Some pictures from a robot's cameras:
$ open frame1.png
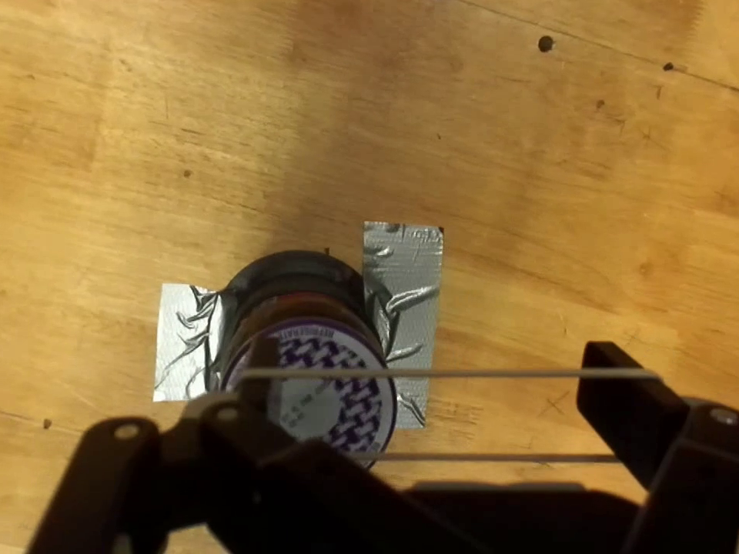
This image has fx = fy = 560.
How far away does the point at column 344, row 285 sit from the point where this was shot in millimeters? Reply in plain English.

I'd say 307 mm.

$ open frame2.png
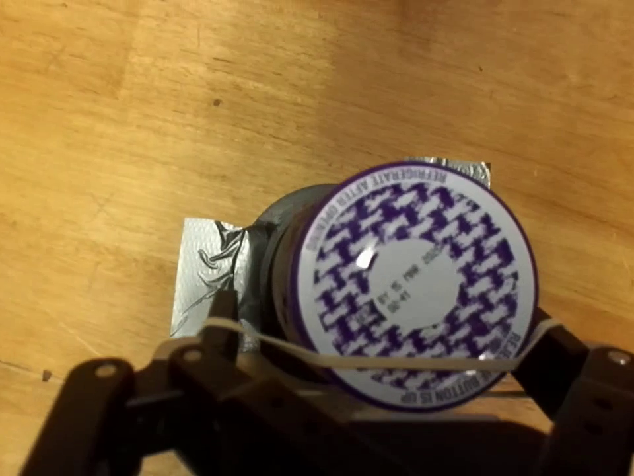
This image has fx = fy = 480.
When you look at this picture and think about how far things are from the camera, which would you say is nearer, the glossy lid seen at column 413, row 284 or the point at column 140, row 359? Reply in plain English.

The glossy lid seen at column 413, row 284 is closer.

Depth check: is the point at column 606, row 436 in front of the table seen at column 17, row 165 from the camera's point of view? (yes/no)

yes

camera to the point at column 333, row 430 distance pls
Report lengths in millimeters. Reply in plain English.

Roughly 85 mm.

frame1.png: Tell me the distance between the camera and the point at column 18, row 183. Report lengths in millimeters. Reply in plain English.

Somewhere near 299 mm.

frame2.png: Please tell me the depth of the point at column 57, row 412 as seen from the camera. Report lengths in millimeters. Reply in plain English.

About 90 mm.

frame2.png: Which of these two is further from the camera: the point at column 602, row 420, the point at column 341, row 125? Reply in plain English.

The point at column 341, row 125, it's more distant.

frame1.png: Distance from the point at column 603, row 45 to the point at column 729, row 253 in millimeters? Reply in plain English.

Best guess: 148 mm.

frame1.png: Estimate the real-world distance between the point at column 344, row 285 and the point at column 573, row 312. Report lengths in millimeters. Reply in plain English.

Somewhere around 144 mm.

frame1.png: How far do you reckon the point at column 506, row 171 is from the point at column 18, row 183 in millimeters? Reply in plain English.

I get 277 mm.

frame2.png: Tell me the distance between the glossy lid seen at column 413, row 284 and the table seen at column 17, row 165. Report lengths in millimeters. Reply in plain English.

Roughly 223 mm.

